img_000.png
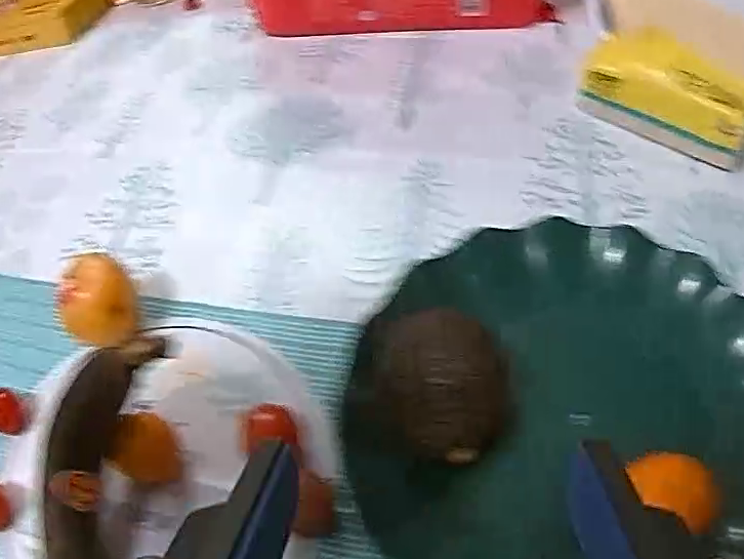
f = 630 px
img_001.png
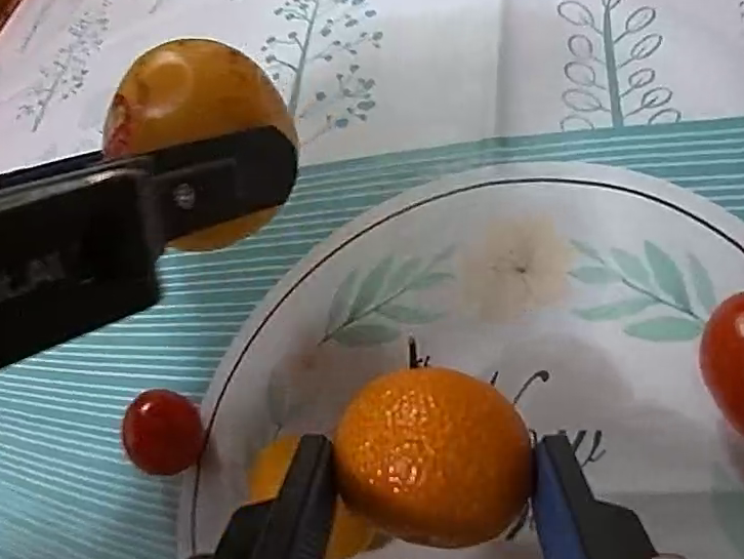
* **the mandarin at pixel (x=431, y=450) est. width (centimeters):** 3.6
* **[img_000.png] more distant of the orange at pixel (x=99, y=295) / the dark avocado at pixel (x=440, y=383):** orange
